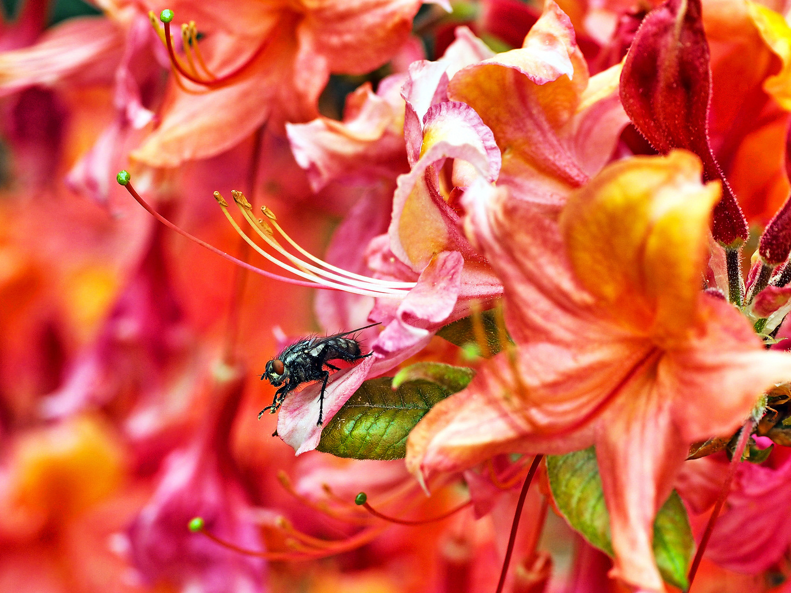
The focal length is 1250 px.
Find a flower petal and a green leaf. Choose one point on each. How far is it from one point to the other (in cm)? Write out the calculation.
Flower petal: at (649, 241), depth: about 10.1 cm
Green leaf: at (379, 418), depth: about 11.9 cm
Offset in the image plane: about 2.7 cm
Depth offset = 11.9 - 10.1 = 1.8 cm
Distance = sqrt(offset in the image plane^2 + depth offset^2) = sqrt(2.7^2 + 1.8^2) = 3.2 cm
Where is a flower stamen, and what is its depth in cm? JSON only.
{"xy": [268, 237], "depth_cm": 12.5}
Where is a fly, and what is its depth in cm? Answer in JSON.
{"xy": [310, 364], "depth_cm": 12.1}
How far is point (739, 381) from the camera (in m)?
0.099
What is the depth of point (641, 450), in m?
0.105
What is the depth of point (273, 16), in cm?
15.5
